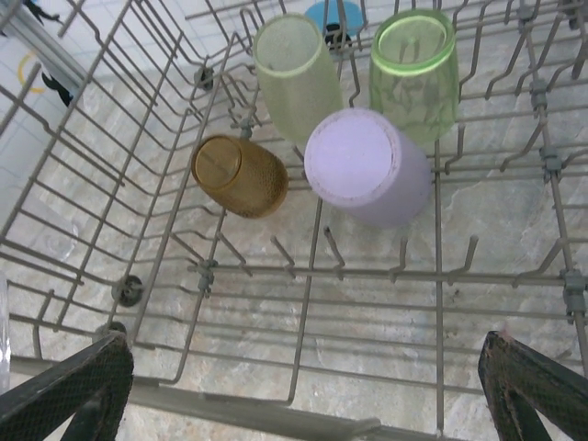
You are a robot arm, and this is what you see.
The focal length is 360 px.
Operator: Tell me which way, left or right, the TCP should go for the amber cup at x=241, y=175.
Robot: Left.
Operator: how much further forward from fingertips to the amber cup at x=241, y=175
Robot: 21.7 cm.
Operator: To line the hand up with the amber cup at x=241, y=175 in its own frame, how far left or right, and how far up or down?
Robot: Left: 5.2 cm, then down: 2.5 cm.
